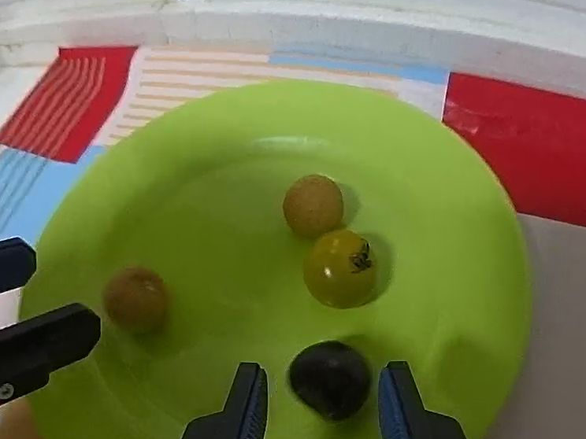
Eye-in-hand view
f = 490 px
Against the tan fruit located at [313, 204], is the green plate located at [174, 193] positioned right or left in this shot?
Left.
In terms of width, is the black fruit located at [329, 379] larger than 1 cm?
Yes.
I need the black fruit located at [329, 379] at the green plate located at [174, 193]. Do I move it left or right in the picture?
Left.
